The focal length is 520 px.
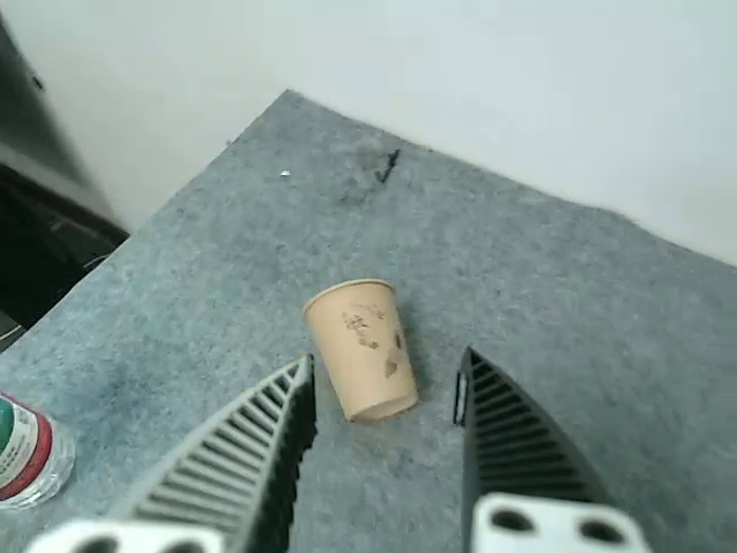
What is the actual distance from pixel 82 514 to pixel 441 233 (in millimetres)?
320

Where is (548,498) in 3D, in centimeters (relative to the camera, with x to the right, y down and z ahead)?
(2.9, 3.5, 8.1)

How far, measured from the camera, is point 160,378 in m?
0.38

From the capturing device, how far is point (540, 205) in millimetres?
430

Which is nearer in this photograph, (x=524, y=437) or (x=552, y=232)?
(x=524, y=437)

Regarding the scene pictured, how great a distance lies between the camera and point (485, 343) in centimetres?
37.9

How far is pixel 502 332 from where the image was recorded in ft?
1.25

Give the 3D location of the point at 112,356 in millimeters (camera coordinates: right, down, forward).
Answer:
(-180, 62, 385)

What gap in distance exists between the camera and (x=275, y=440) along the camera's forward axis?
95mm

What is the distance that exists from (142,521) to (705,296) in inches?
16.94

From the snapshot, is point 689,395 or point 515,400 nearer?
point 515,400

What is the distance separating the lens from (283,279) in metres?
0.41

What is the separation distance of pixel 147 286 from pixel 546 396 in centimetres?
30.8

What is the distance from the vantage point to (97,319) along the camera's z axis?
1.292 feet

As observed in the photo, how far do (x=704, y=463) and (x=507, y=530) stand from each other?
0.36 metres

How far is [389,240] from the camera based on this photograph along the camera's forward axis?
419 mm

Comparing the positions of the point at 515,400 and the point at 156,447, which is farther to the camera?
the point at 156,447
